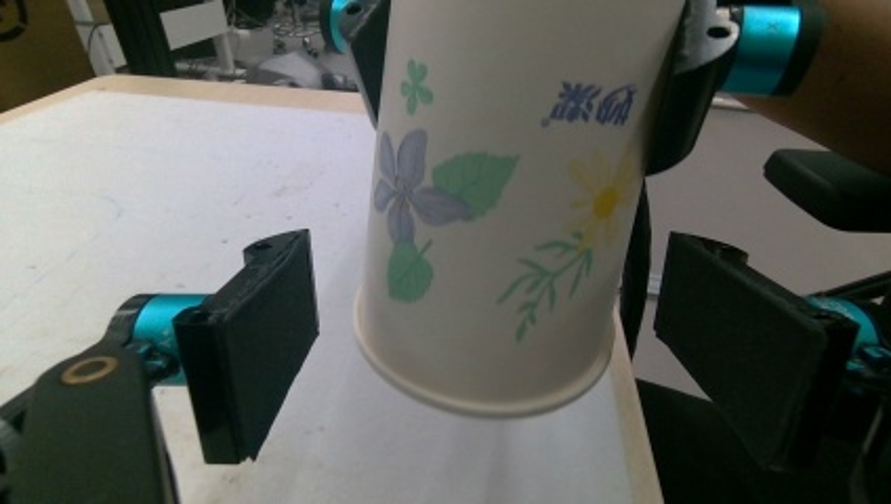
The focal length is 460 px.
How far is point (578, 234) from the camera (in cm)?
8.0
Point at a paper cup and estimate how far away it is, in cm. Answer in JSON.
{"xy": [515, 120], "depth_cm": 7.2}
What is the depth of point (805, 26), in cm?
7.6
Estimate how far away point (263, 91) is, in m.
0.532
